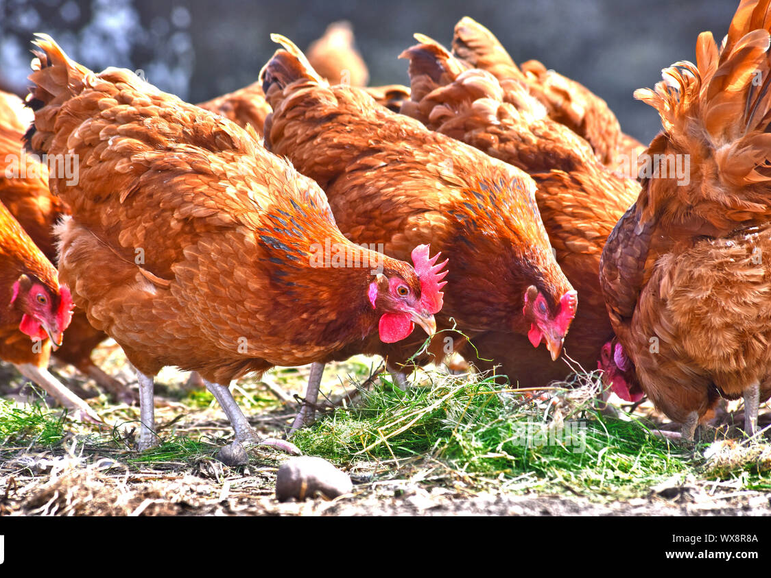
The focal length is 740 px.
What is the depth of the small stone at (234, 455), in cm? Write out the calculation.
Endpoints: (215, 457), (248, 457)
Physical size: about 12.6 cm
Size in pixels = 248 - 215 = 33 px
Distance from the camera = focal length * physical size / size in pixels = 740 * 12.6 / 33 = 282.5 cm
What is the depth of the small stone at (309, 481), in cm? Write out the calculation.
Endpoints: (275, 488), (352, 484)
Physical size: about 25.3 cm
Size in pixels = sqrt((352 - 275)^2 + (488 - 484)^2) = 77 px
Distance from the camera = focal length * physical size / size in pixels = 740 * 25.3 / 77 = 243.1 cm
